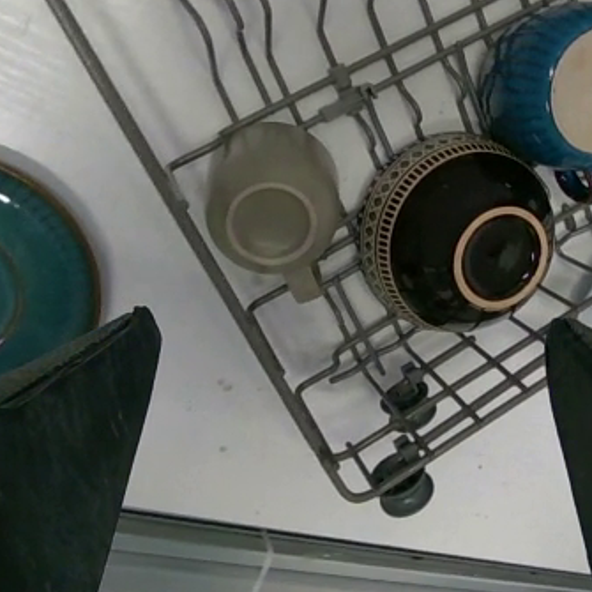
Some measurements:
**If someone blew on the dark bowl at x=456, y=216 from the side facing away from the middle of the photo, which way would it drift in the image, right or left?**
Left.

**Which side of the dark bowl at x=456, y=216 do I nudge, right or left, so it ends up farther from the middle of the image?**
Left.

